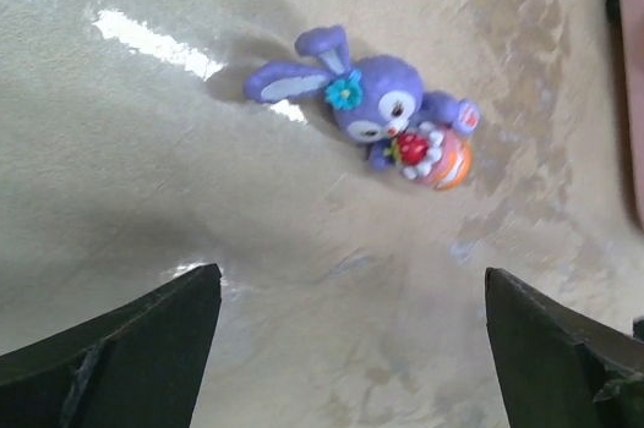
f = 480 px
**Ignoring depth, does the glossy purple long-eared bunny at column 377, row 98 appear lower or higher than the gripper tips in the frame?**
Higher.

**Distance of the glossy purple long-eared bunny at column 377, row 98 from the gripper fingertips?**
About 0.067 m.

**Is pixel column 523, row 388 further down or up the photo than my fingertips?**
Down.

